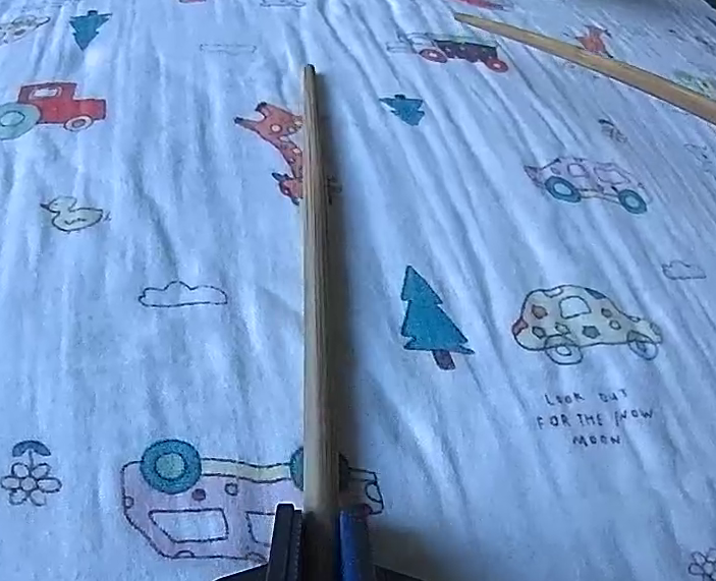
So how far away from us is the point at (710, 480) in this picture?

Roughly 148 millimeters

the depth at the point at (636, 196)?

Roughly 224 millimeters

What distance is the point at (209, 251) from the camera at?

Roughly 167 millimeters

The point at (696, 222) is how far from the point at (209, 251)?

Roughly 185 millimeters

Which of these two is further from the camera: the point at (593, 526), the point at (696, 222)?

The point at (696, 222)

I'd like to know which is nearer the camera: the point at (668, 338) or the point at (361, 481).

The point at (361, 481)

